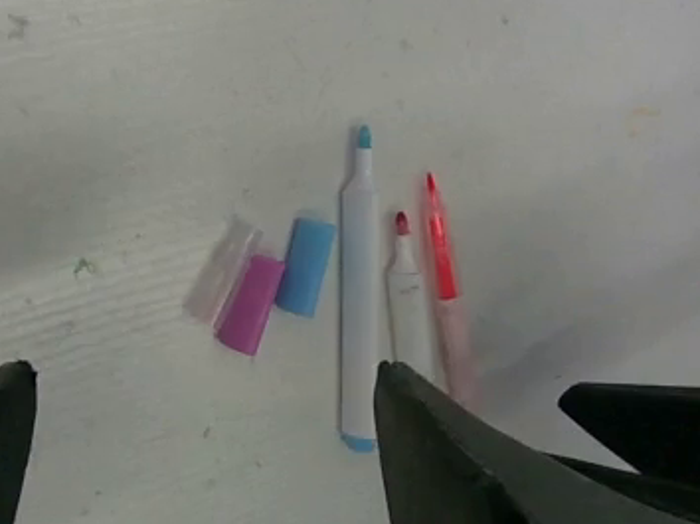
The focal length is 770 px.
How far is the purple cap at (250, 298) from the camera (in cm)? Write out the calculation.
Actual span ≈ 3.1 cm
Edge pixels: (233, 348), (266, 255)
Span in the image = √((266 − 233)² + (348 − 255)²) = 99 px
Distance = focal length × actual span / span in the image = 770 × 3.1 / 99 = 24.1 cm
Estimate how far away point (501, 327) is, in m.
0.297
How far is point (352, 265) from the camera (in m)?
0.254
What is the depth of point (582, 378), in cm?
32.4
